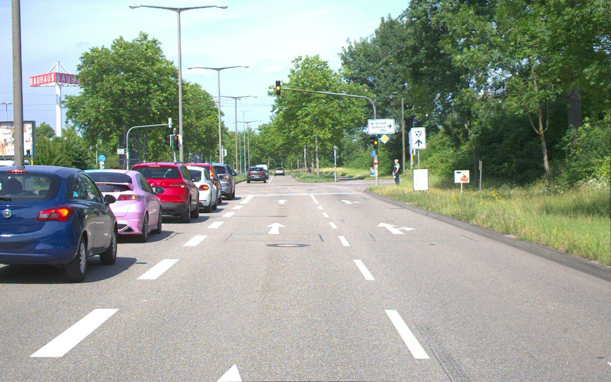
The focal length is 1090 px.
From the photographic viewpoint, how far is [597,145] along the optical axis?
40.8 metres

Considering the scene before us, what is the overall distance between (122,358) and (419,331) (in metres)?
2.95

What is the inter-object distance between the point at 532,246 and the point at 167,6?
42872 mm

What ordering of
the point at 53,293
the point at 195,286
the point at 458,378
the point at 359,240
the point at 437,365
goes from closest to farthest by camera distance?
1. the point at 458,378
2. the point at 437,365
3. the point at 53,293
4. the point at 195,286
5. the point at 359,240

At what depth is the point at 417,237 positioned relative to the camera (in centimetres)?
2281

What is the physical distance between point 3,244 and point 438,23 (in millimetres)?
31792

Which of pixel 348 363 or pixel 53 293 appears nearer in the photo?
pixel 348 363

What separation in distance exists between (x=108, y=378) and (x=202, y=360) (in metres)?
0.93

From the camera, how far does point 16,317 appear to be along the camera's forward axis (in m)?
10.7

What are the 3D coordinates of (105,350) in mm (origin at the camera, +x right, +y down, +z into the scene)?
(-1618, 1330, 8909)

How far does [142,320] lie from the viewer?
10699 millimetres

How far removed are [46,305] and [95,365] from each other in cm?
366

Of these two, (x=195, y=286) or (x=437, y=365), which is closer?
(x=437, y=365)

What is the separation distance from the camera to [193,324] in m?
10.4

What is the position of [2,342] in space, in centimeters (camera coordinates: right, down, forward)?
(-255, 130, 924)

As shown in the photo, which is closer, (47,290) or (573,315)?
(573,315)

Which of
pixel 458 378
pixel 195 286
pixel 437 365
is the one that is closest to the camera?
pixel 458 378

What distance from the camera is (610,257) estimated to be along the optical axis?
49.9 feet

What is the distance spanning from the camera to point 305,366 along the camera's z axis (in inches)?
326

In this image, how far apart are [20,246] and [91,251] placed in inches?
37.0

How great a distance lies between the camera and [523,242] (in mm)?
20215

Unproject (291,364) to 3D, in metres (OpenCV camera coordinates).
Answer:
(-0.09, 1.35, 8.36)

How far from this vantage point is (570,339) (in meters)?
9.71
